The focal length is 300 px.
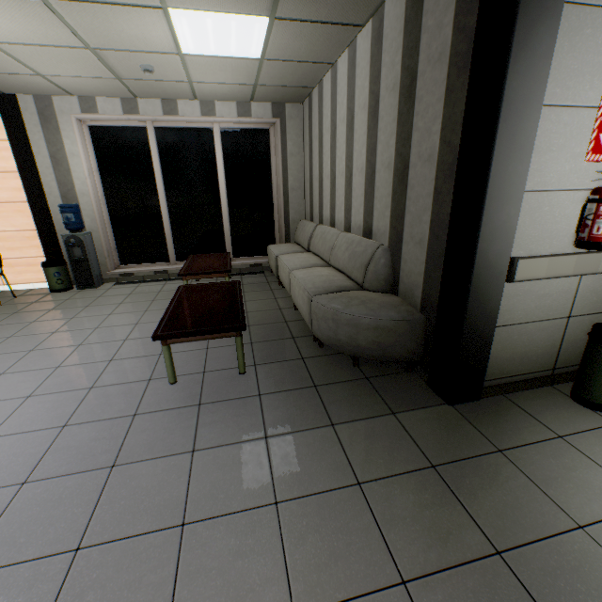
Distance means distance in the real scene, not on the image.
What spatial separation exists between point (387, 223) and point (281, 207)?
12.3ft

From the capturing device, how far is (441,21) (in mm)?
2139

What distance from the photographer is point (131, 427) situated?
2.29 meters

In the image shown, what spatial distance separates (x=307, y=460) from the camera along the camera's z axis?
1.97 metres

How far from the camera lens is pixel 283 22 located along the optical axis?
307 cm

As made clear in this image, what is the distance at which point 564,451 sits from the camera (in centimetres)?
199

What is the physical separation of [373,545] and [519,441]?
4.29 feet

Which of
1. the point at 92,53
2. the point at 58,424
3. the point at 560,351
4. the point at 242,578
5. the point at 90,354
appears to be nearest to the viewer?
the point at 242,578

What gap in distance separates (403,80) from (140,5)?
8.18ft

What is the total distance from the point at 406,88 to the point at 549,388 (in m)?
2.88

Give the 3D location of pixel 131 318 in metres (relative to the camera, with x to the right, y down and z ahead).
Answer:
(-2.46, 0.25, 4.36)

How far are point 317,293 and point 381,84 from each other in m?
2.19

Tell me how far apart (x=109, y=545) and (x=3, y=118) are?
682 centimetres

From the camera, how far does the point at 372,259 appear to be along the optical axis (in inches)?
128

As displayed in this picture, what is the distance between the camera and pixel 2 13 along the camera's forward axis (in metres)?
2.81

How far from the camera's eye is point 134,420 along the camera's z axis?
2357 millimetres

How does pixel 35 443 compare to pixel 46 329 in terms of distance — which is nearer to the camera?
pixel 35 443

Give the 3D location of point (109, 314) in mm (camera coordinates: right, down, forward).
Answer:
(-2872, 205, 4516)

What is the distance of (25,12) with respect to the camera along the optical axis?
2.80 metres

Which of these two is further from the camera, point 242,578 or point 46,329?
point 46,329

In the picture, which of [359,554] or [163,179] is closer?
[359,554]

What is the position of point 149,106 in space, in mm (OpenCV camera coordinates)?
(-2738, -3501, 5426)

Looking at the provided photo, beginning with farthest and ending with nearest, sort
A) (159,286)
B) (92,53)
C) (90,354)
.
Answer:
(159,286) → (92,53) → (90,354)
